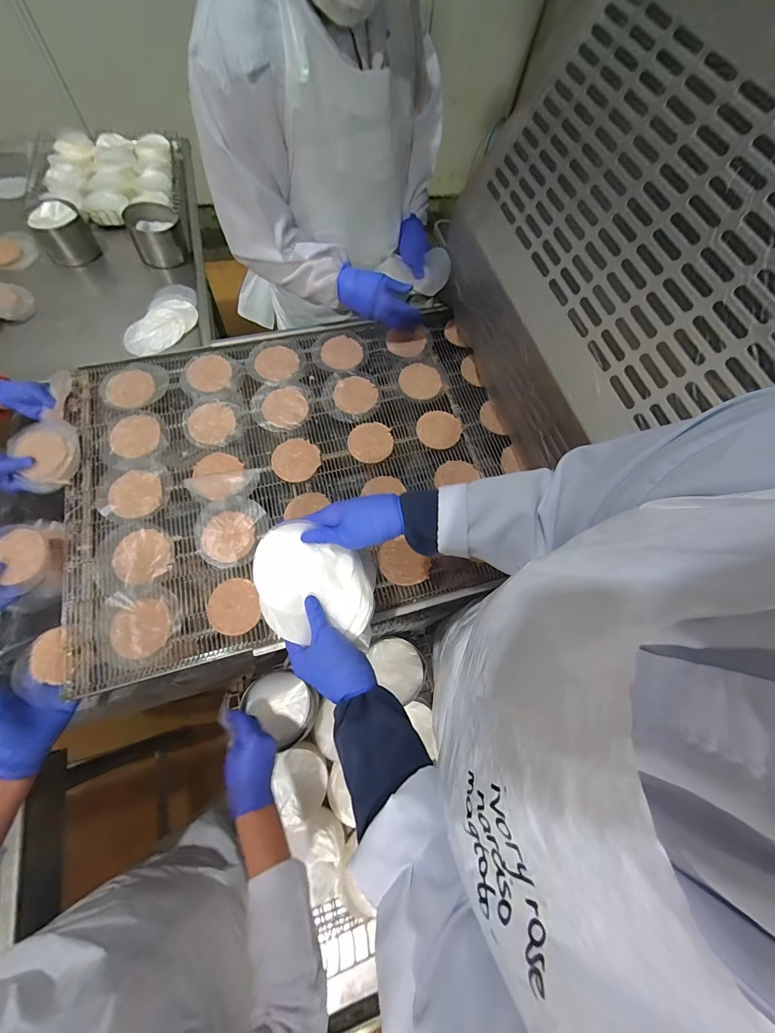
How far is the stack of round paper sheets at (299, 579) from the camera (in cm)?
45.3
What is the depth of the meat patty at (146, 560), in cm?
57.1
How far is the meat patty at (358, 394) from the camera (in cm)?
70.5
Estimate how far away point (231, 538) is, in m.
0.588
